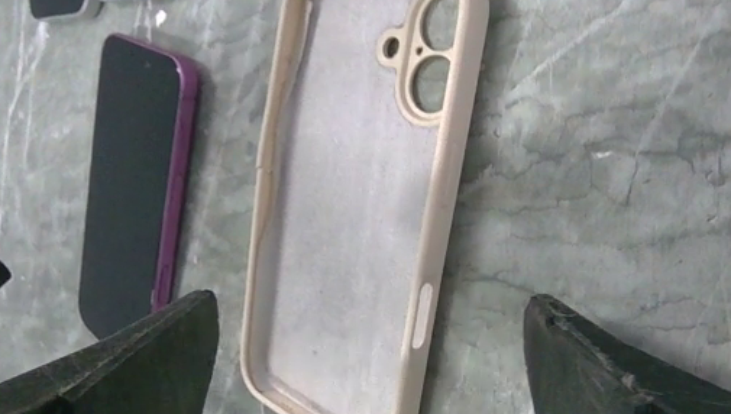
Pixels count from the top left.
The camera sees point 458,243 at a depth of 18.0 centimetres.
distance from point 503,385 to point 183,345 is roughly 9.0 centimetres
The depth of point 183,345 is 12.5 centimetres.
